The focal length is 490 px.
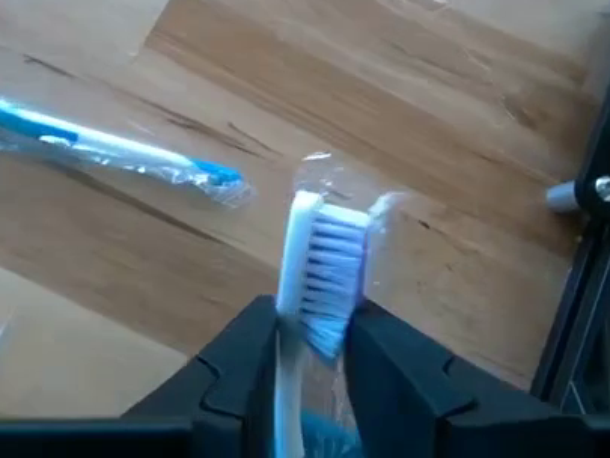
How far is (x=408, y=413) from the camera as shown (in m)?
0.07

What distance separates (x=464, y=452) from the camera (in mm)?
58

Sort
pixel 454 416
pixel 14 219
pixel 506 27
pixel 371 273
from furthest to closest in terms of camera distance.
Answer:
1. pixel 506 27
2. pixel 371 273
3. pixel 14 219
4. pixel 454 416

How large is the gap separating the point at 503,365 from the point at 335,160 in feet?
0.36

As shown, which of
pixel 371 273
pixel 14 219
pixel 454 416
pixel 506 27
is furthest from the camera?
pixel 506 27

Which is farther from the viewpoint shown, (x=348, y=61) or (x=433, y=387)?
(x=348, y=61)

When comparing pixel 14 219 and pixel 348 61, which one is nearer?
pixel 14 219

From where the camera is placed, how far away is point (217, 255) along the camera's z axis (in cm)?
18.7

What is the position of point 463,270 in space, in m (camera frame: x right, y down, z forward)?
(0.065, 0.017, 0.209)

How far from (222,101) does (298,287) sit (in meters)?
0.12

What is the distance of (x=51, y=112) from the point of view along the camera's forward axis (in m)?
0.18

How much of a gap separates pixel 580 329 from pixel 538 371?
0.03 meters

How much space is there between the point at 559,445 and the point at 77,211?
17.4cm

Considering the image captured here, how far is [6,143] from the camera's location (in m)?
0.17

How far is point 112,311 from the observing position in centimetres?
17.6

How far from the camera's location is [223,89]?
196 mm

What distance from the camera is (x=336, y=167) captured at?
0.20m

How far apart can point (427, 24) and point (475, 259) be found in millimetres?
105

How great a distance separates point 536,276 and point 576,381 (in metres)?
0.04

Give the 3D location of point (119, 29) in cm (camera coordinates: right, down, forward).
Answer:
(-7.5, -8.0, 19.0)

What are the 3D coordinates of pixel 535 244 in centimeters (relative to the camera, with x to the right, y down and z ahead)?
(9.9, 0.7, 21.7)

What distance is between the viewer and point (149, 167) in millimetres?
183
